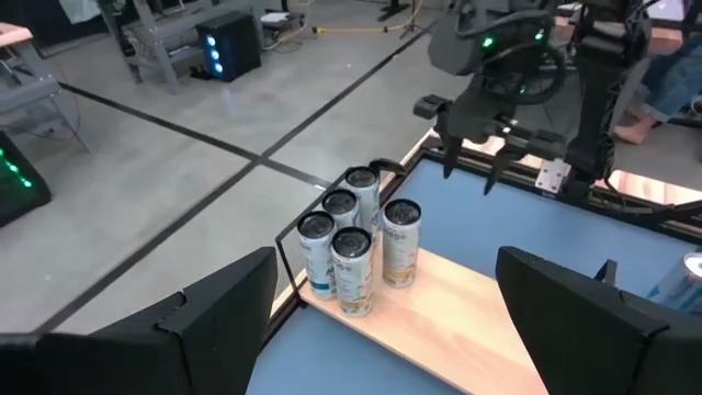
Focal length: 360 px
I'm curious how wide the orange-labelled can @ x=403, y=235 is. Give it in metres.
0.06 m.

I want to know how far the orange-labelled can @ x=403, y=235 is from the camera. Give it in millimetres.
524 mm.

